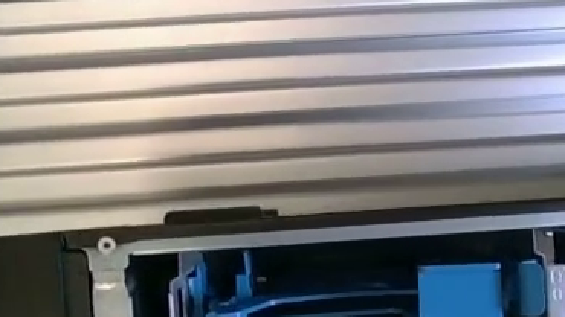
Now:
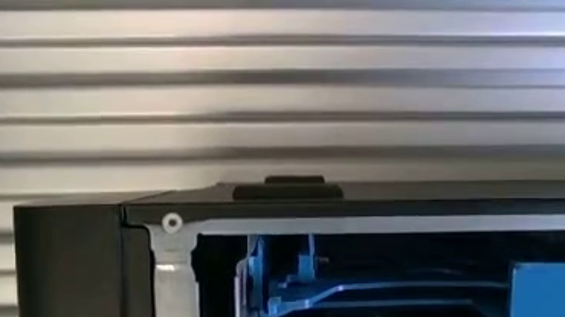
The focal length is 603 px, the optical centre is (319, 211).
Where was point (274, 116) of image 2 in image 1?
[230, 157]
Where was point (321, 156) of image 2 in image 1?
[277, 191]
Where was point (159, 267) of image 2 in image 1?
[96, 286]
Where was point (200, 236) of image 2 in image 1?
[132, 256]
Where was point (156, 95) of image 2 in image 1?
[120, 143]
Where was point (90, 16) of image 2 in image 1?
[57, 75]
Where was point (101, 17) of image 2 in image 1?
[67, 76]
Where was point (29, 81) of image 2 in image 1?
[3, 137]
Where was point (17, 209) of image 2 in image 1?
out of view
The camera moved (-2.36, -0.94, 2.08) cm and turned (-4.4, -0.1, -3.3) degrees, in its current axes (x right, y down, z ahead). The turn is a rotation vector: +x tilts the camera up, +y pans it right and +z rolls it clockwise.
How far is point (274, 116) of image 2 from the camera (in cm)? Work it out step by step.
In image 1: (230, 157)
Lens distortion: small
Without the rotation = (230, 157) rotated by (4.4, 0.1, 3.3) degrees = (235, 105)
Shift in x = 235 - 274 = -39 px
Pixels from centre = 235 - 319 = -84 px
Depth = (focal length * move right - pixels from centre * move ahead) / shift = (603 * (-2.36) - (-84) * 2.08) / (-39) = (-1423.08 - (-174.72)) / (-39) = -1248.36 / (-39) = 32.0 cm
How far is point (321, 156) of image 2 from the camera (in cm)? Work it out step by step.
In image 1: (277, 191)
Lens distortion: small
Without the rotation = (277, 191) rotated by (4.4, 0.1, 3.3) degrees = (280, 142)
Shift in x = 280 - 321 = -41 px
Pixels from centre = 280 - 319 = -39 px
Depth = (focal length * move right - pixels from centre * move ahead) / shift = (603 * (-2.36) - (-39) * 2.08) / (-41) = (-1423.08 - (-81.12)) / (-41) = -1341.96 / (-41) = 32.7 cm
